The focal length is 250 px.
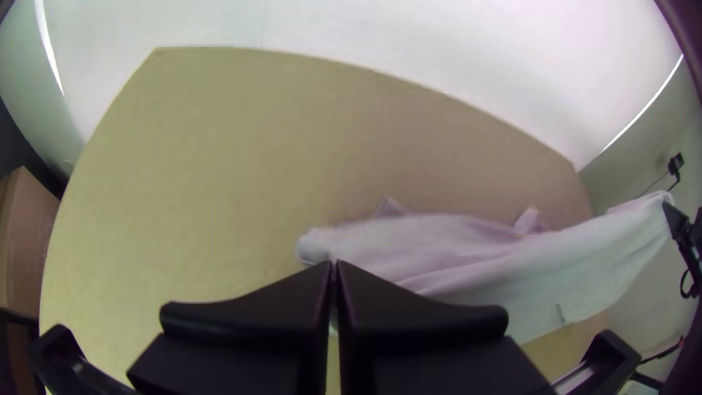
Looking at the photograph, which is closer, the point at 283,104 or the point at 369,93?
the point at 283,104

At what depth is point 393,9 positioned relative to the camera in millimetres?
325

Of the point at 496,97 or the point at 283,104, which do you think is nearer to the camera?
the point at 283,104

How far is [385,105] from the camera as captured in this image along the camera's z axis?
373mm

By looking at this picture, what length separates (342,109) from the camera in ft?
1.12

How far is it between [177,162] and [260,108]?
0.13 metres

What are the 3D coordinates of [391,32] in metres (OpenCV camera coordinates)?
(0.099, -0.296, 0.365)

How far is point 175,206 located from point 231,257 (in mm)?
81

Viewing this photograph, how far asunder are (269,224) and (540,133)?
0.77 m

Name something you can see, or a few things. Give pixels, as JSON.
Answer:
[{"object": "cloth", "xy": [526, 271]}]

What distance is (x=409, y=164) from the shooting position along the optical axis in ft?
1.07

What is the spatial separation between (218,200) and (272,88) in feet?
0.61

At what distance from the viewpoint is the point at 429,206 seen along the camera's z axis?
0.30 meters

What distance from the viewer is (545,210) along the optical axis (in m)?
0.39

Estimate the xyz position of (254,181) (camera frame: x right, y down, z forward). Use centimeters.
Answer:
(-8.5, -2.1, 25.8)

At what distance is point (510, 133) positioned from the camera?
0.48 metres

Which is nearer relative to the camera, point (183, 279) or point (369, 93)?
point (183, 279)

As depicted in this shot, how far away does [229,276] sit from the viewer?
8.24 inches
